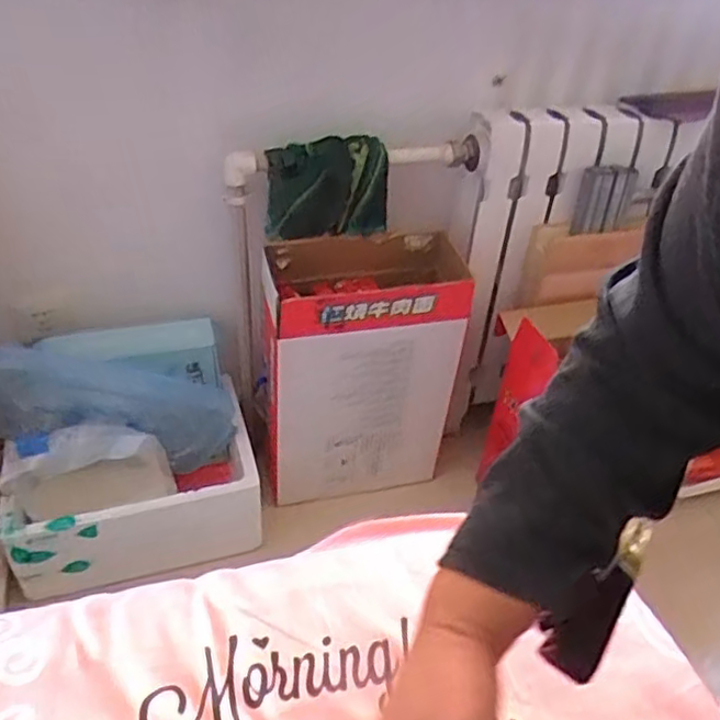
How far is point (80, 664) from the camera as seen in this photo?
57.9 centimetres

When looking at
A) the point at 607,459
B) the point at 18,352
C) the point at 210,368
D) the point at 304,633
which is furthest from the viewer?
the point at 210,368

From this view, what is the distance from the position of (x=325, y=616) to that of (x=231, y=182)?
0.705m

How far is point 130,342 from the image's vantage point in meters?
1.168

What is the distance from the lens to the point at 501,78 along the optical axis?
1.147 meters

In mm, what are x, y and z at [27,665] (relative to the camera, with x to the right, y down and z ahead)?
(-276, 254, 579)

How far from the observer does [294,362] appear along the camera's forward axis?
108.0 centimetres

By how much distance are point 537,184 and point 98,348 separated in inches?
30.65

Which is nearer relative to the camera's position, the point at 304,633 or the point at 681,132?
the point at 304,633

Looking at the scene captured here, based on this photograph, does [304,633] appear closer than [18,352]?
Yes

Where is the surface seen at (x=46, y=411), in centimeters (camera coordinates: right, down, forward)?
(-50.5, 8.2, 112.3)

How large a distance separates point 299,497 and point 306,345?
15.64 inches

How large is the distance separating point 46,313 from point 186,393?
33.2cm

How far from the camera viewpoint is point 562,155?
1158mm

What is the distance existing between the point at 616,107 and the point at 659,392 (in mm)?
1009

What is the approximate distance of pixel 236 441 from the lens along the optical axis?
1.228 meters

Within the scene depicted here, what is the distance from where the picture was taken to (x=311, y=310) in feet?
3.356

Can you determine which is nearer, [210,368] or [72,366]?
[72,366]

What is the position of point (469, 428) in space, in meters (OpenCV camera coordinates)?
(0.237, 0.149, 1.509)

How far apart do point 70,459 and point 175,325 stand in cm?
30.5

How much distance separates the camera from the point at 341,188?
1.103 m

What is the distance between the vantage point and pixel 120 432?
1039 mm

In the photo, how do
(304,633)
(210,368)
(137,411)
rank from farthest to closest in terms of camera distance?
1. (210,368)
2. (137,411)
3. (304,633)
